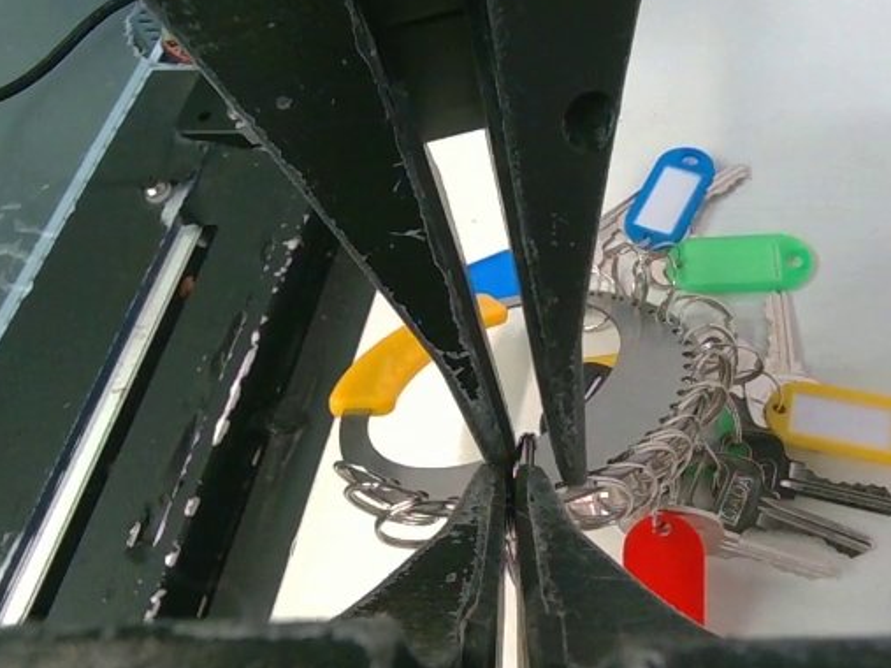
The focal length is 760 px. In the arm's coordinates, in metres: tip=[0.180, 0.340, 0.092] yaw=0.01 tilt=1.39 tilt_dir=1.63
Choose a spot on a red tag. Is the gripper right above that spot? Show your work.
Red tag: pixel (659, 547)
Where the gripper would land: (577, 586)
Gap right in the image: about 0.026 m
Gap up in the image: about 0.005 m
Image right, in the arm's axes = (cos(yaw), sin(yaw)) = (cos(0.01), sin(0.01)) = (1.000, 0.010)
Image up, in the arm's axes = (-sin(yaw), cos(yaw)) = (-0.010, 1.000)
Move = gap right * image right + gap up * image up = 0.026 * (1.000, 0.010) + 0.005 * (-0.010, 1.000) = (0.026, 0.005) m
Goal = tip + move = (0.180, 0.340) + (0.026, 0.005) = (0.206, 0.345) m
Distance to move = sqrt(0.026^2 + 0.005^2) = 0.026 m
Lined up (within 0.02 m)? 0.026 >= 0.02, so no
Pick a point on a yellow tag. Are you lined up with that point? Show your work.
Yellow tag: pixel (856, 424)
Where the gripper would land: (577, 586)
Gap right in the image: about 0.087 m
Gap up in the image: about 0.043 m
Image right, in the arm's axes = (cos(yaw), sin(yaw)) = (cos(0.01), sin(0.01)) = (1.000, 0.010)
Image up, in the arm's axes = (-sin(yaw), cos(yaw)) = (-0.010, 1.000)
Move = gap right * image right + gap up * image up = 0.087 * (1.000, 0.010) + 0.043 * (-0.010, 1.000) = (0.087, 0.044) m
Goal = tip + move = (0.180, 0.340) + (0.087, 0.044) = (0.267, 0.384) m
Distance to move = sqrt(0.087^2 + 0.044^2) = 0.097 m
Lined up (within 0.02 m)? 0.097 >= 0.02, so no
